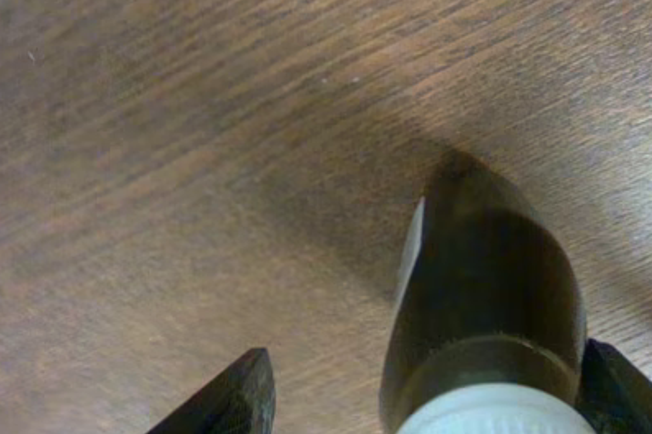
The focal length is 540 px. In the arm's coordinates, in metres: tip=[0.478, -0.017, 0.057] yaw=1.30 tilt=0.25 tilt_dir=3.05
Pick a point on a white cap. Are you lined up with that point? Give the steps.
White cap: pixel (495, 431)
Where the gripper would land: (417, 260)
Error right in the picture ≈ 0.012 m
Error up in the picture ≈ 0.010 m, after correcting for the viewing angle (in raw pixels, the point is below the landing spot)
Picture right, in the arm's axes = (cos(yaw), sin(yaw)) = (cos(1.30), sin(1.30)) = (0.267, 0.964)
Picture up, in the arm's axes = (-sin(yaw), cos(yaw)) = (-0.964, 0.267)
Move = error right × picture right + error up × picture up = 0.012 × (0.267, 0.964) + 0.010 × (-0.964, 0.267) = (-0.006, 0.014) m
Goal = tip + move = (0.478, -0.017) + (-0.006, 0.014) = (0.472, -0.003) m
Distance to move = √((-0.006)² + 0.014²) = 0.015 m
Lined up (within 0.02 m)? 0.015 < 0.02, so yes
